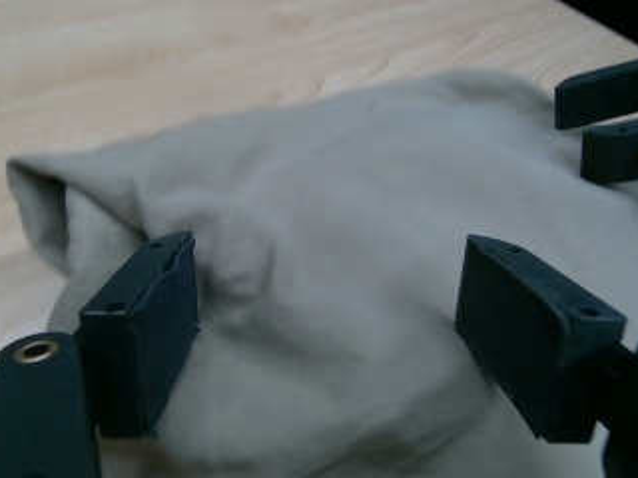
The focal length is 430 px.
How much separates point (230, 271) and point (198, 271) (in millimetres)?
10

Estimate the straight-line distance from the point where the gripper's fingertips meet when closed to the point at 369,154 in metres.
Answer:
0.05

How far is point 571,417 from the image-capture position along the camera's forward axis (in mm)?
72

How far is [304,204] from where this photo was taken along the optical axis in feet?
0.40

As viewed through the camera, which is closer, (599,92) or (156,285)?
(156,285)

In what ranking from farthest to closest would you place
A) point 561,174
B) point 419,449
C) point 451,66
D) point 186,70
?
point 451,66
point 186,70
point 561,174
point 419,449

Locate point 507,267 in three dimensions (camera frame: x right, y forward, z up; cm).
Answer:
(3.5, 8.4, -0.5)

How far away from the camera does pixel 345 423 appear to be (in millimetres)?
88

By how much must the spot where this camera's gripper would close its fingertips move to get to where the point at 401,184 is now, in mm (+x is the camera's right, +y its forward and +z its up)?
(25, 23, 25)

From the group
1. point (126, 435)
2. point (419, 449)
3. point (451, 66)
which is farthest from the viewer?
point (451, 66)

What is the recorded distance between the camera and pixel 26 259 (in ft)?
0.50

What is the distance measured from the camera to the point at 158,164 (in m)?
0.13

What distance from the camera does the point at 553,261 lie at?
13.7cm

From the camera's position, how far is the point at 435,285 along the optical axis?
4.16 inches

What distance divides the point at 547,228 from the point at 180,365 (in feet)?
0.40

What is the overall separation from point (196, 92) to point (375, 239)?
0.552ft

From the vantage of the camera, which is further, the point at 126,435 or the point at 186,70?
the point at 186,70

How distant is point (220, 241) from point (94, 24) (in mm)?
219

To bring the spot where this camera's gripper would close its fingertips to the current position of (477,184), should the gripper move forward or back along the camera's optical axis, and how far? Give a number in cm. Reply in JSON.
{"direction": "forward", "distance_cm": 3.5}

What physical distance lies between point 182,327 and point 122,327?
2.4cm

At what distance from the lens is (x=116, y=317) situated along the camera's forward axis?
6.5cm

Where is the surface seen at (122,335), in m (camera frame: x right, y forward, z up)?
(-0.031, 0.065, -0.015)

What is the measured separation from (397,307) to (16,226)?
149 millimetres

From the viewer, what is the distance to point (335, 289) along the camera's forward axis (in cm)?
10.1

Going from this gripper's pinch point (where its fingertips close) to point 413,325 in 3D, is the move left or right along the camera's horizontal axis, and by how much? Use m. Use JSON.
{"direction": "right", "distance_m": 0.020}

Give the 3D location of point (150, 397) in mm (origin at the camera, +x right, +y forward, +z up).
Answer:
(-29, 71, -27)

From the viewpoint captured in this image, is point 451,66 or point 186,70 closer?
point 186,70
